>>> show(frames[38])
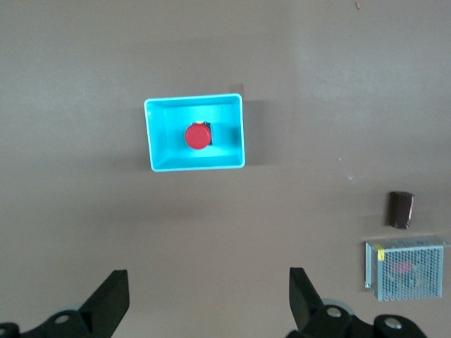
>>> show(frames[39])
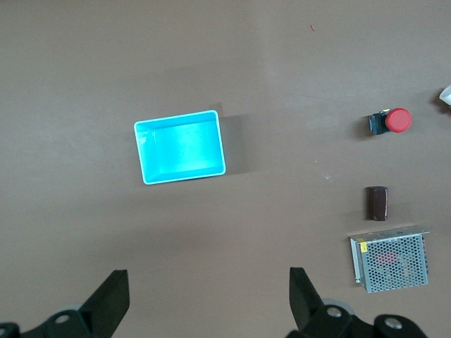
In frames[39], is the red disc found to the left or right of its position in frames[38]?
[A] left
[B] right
[B] right
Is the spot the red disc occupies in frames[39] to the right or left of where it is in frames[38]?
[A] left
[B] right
[B] right
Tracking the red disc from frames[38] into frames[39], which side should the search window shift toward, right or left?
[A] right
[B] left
[A] right
